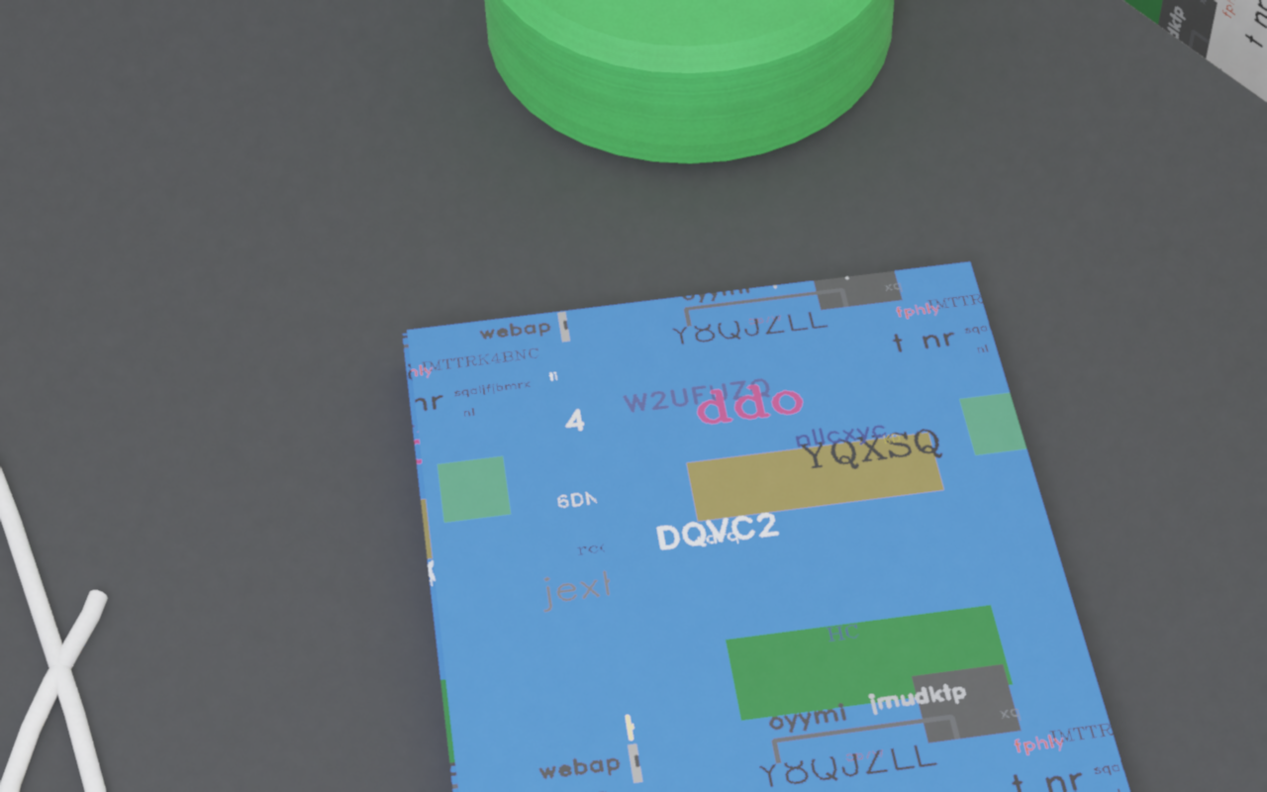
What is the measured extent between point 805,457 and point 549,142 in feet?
0.37

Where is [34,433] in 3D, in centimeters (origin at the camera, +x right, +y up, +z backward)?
(-12.2, -0.8, -52.5)

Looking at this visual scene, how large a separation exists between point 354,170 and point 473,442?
0.299 feet

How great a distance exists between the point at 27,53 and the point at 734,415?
200 mm

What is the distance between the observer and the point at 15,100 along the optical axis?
58.6 cm

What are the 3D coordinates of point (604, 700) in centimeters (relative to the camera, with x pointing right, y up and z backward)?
(-0.5, -5.5, -46.9)

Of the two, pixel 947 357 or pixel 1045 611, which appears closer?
pixel 1045 611

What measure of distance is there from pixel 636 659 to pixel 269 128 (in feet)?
0.56

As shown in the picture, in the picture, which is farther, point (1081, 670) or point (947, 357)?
point (947, 357)

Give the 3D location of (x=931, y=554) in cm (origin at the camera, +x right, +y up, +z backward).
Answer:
(5.7, -3.0, -48.7)

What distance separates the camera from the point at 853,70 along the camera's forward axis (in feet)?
1.85

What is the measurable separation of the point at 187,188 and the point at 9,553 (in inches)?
4.00

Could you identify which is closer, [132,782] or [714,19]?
[132,782]

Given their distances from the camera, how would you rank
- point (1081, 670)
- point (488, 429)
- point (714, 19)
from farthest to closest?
point (714, 19), point (488, 429), point (1081, 670)

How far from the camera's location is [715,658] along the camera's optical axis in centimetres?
47.4

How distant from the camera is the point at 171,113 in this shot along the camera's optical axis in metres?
0.58

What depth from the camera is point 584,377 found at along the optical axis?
0.52 meters

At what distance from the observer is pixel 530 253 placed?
553 millimetres

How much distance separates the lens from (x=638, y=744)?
462mm

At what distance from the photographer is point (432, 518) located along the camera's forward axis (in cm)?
49.6

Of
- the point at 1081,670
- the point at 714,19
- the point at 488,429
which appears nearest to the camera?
the point at 1081,670

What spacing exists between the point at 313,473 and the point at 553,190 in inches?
3.56

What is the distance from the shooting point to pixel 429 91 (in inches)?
23.04
